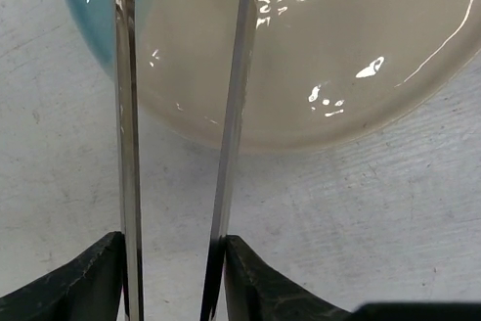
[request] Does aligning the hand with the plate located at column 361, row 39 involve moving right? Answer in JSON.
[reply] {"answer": true}
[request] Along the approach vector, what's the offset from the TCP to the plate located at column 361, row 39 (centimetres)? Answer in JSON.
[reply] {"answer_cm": 8.4}
